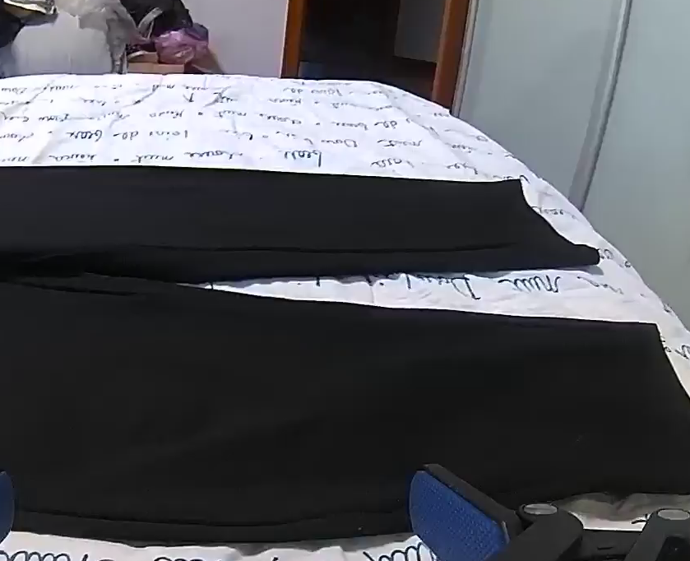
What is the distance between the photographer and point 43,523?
173 millimetres

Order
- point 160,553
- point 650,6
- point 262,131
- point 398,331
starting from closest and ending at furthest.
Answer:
1. point 160,553
2. point 398,331
3. point 262,131
4. point 650,6

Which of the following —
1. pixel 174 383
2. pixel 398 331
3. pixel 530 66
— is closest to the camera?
pixel 174 383

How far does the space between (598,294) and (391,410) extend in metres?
0.194

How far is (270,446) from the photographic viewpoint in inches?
8.93

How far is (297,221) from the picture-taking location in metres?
0.393

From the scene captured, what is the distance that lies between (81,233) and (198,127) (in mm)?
250

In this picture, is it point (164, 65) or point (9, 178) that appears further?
point (164, 65)

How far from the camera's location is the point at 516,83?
4.055 ft

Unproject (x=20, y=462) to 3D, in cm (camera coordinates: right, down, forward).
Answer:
(-11.7, 6.7, 19.6)

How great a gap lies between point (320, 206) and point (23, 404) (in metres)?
0.245

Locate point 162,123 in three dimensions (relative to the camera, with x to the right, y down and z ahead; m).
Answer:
(-0.168, -0.151, 0.557)

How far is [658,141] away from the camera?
74.3 cm

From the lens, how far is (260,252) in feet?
1.154

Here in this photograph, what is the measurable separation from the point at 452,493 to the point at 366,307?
8.28 inches

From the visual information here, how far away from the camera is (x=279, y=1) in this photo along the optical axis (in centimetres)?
243.7

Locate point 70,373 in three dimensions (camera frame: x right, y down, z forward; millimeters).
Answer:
(-118, 40, 247)

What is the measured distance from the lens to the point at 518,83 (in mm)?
1226

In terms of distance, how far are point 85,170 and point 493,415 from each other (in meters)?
0.331

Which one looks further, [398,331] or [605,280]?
[605,280]

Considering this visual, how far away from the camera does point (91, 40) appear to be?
73.71 inches

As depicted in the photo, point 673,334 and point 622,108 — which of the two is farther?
point 622,108

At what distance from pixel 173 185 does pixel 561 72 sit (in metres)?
0.858
